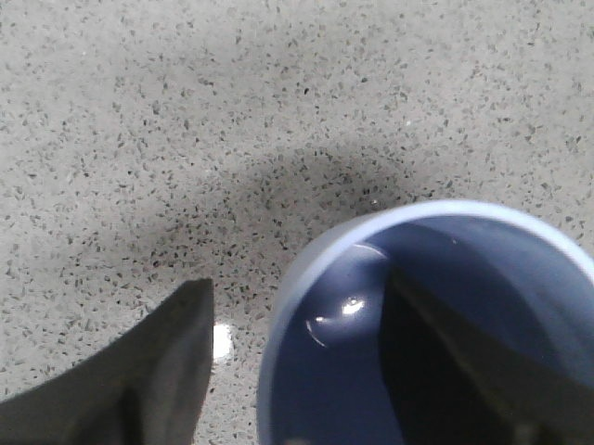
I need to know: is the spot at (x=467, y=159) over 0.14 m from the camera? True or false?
true

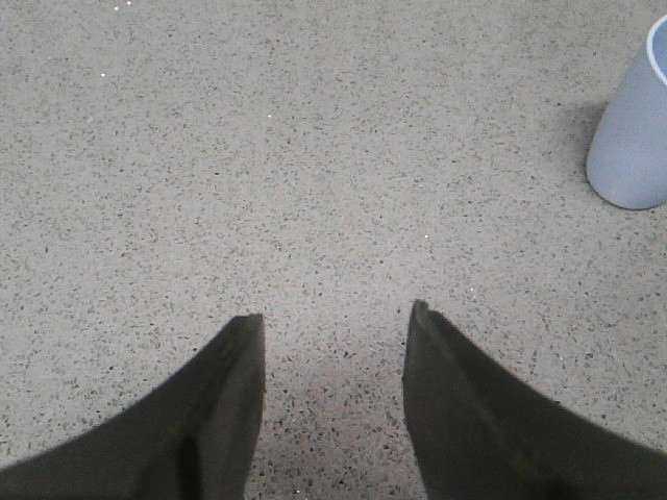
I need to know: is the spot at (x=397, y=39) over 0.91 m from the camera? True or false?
false

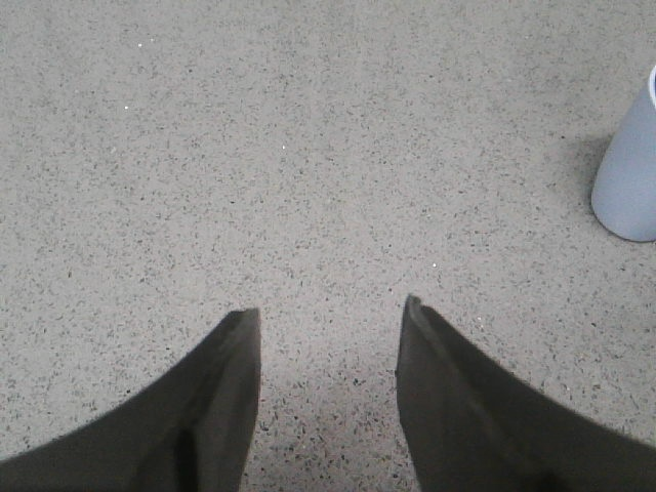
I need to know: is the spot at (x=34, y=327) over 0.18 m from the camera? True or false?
true

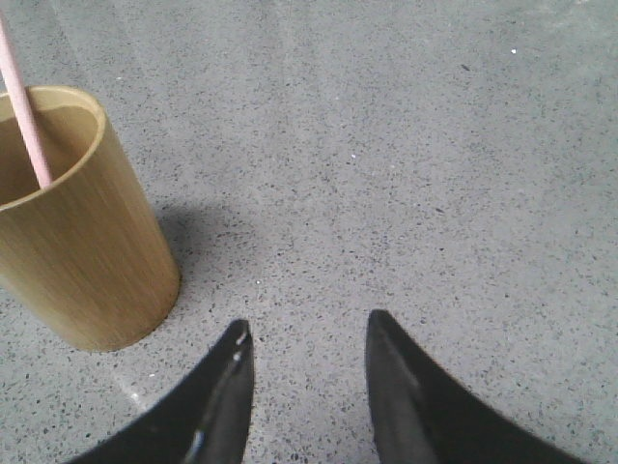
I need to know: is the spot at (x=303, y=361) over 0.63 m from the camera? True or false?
false

